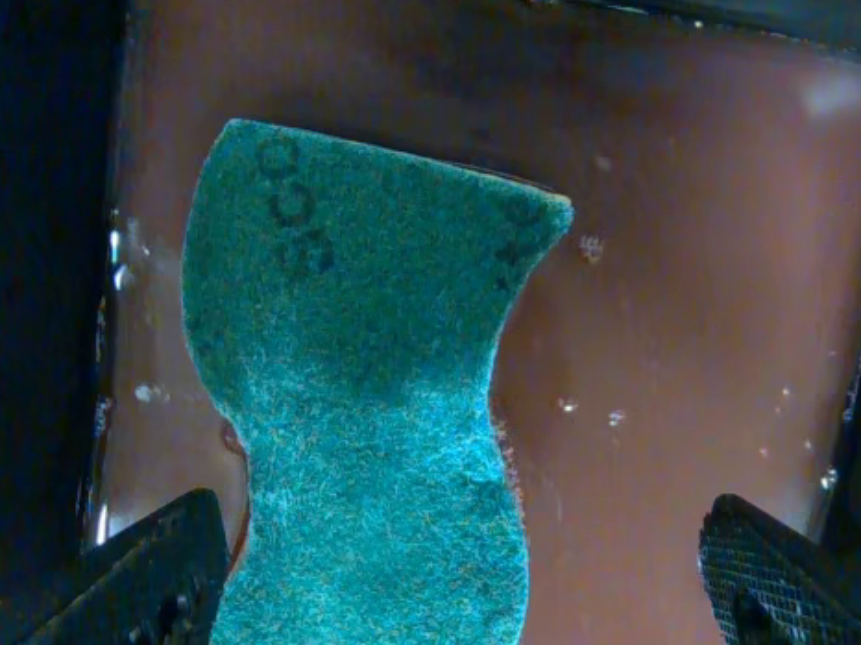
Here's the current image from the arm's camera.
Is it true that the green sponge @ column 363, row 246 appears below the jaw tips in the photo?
No.
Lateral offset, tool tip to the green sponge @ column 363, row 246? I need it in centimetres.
2 centimetres left.
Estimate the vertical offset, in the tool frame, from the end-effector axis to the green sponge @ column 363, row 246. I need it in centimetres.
It's 4 centimetres up.
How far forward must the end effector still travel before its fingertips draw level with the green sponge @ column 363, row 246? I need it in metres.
About 0.03 metres, forward only.
